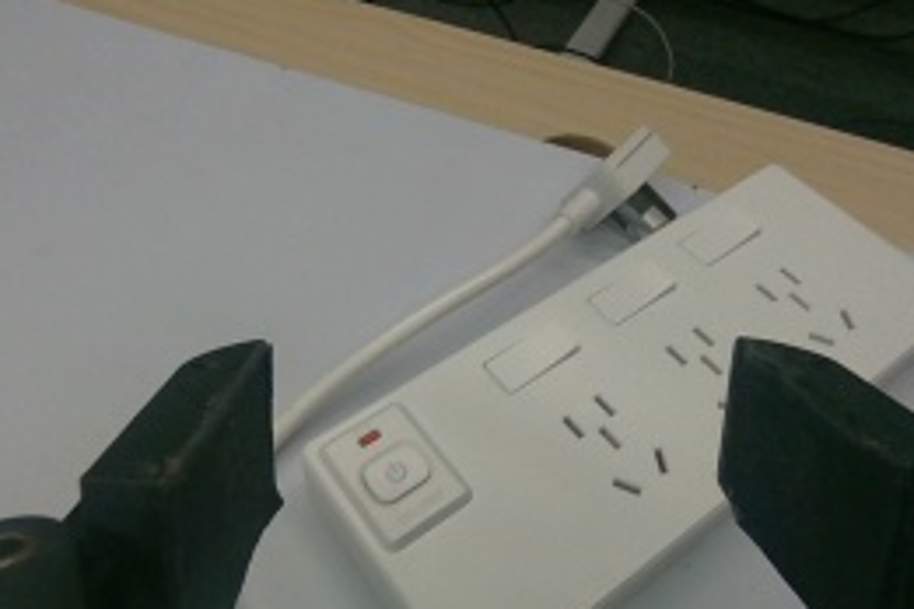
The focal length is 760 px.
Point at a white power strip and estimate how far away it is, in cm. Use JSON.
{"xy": [516, 481], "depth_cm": 21.4}
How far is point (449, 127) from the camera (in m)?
0.340
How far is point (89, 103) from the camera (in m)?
0.350
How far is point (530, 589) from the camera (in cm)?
19.7
